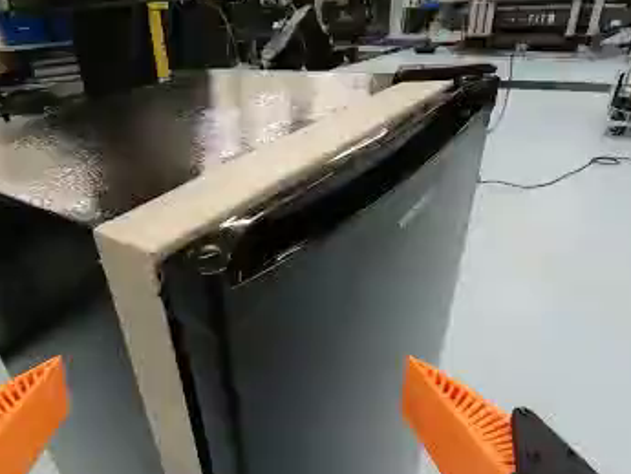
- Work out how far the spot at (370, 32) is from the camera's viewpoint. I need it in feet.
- 29.6 feet
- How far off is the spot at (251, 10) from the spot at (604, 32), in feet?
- 14.3 feet
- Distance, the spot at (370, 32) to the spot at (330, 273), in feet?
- 31.7 feet
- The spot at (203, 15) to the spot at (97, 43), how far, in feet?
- 3.9 feet
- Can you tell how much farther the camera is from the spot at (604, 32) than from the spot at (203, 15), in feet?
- 4.2 feet
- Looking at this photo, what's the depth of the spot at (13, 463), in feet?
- 0.4 feet
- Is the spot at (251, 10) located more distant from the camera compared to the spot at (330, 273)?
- Yep
